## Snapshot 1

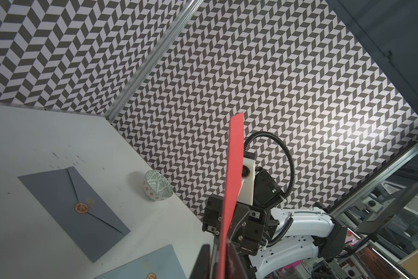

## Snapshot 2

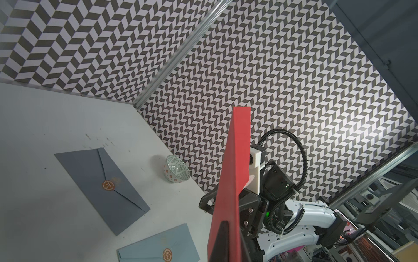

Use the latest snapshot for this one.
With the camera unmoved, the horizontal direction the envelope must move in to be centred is right.
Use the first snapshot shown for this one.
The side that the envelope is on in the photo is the left.
